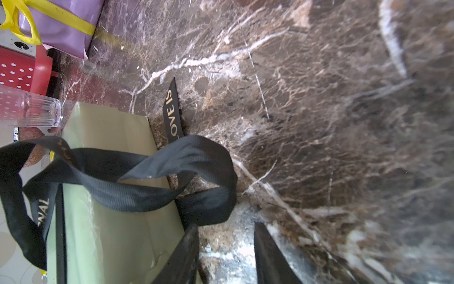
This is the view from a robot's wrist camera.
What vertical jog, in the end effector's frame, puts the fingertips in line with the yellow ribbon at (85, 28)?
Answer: The gripper's vertical error to the yellow ribbon at (85, 28), expressed in its own frame, is 5.0 in up.
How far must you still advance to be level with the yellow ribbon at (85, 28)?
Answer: The along-axis distance from the fingertips to the yellow ribbon at (85, 28) works out to 10.1 in.
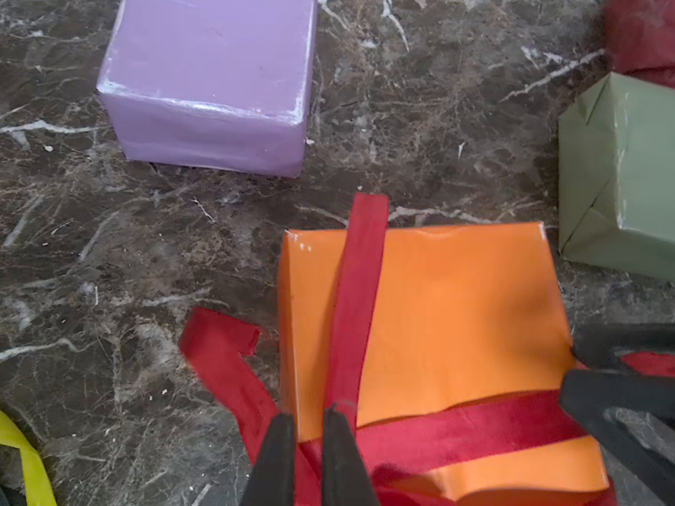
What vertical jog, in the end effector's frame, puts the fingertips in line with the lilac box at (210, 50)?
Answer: The gripper's vertical error to the lilac box at (210, 50), expressed in its own frame, is 2.6 in up.
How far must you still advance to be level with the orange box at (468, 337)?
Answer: The along-axis distance from the fingertips to the orange box at (468, 337) works out to 2.9 in.
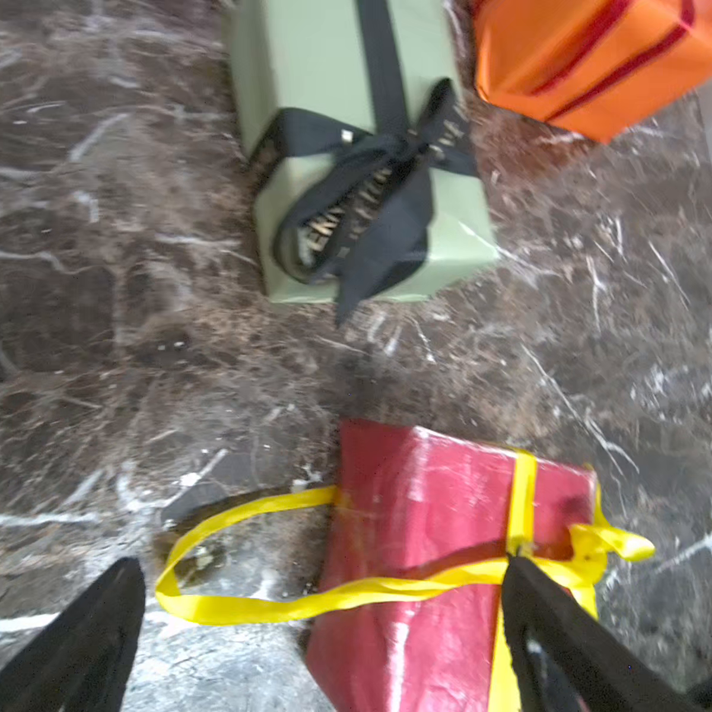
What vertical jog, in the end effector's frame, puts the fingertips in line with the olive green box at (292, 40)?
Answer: The gripper's vertical error to the olive green box at (292, 40), expressed in its own frame, is 5.2 in up.
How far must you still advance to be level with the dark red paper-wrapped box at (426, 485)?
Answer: The along-axis distance from the fingertips to the dark red paper-wrapped box at (426, 485) works out to 3.1 in.
